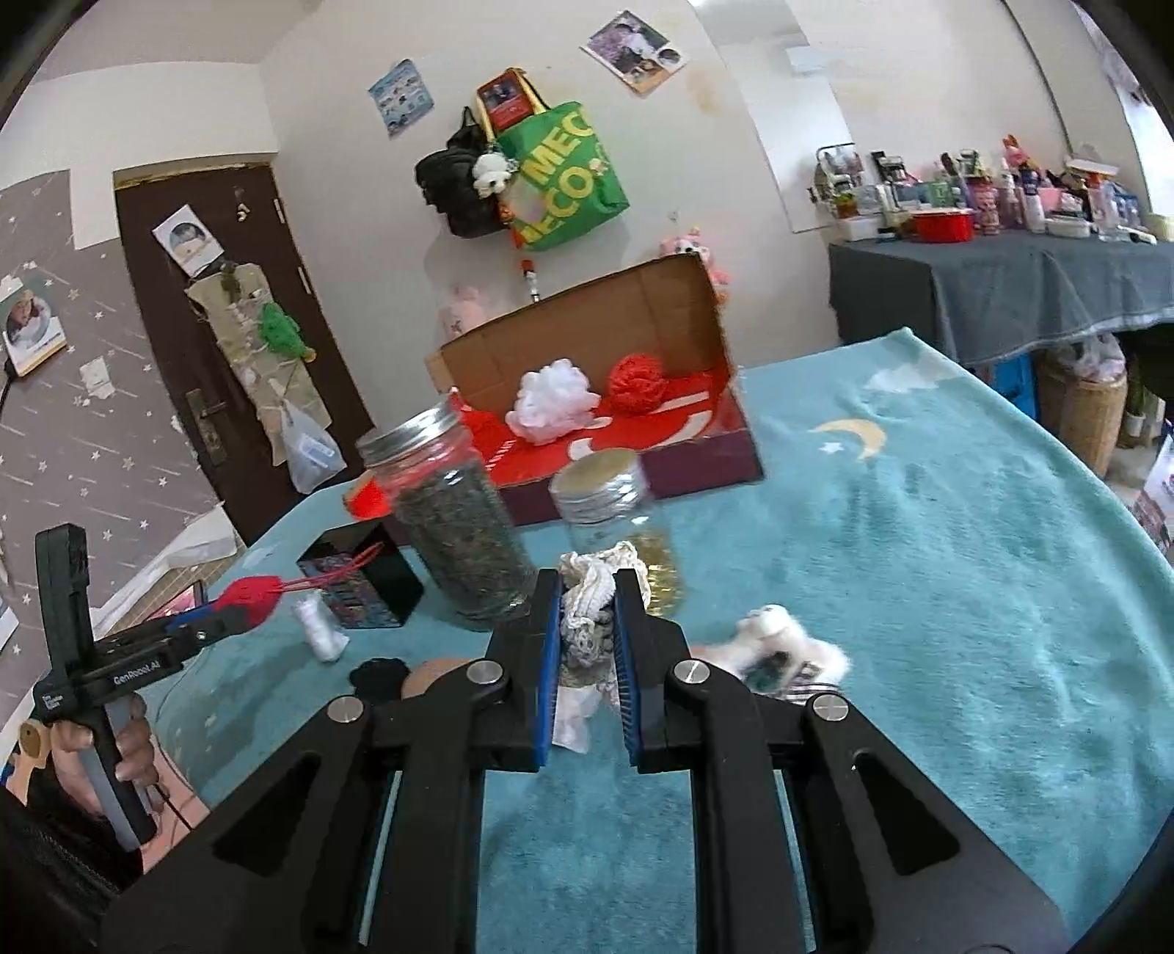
The span of the red pouf at (637, 382) from edge to edge is 6.0 cm.
The distance between the camera and the white fluffy plush at (552, 405) comes out to 45.1 cm.
Edge to edge, the white fluffy plush at (552, 405) spans 9.6 cm.
Measured in 3D, the distance from the red pouf at (637, 382) to the white fluffy plush at (552, 405) is 9.0 cm.
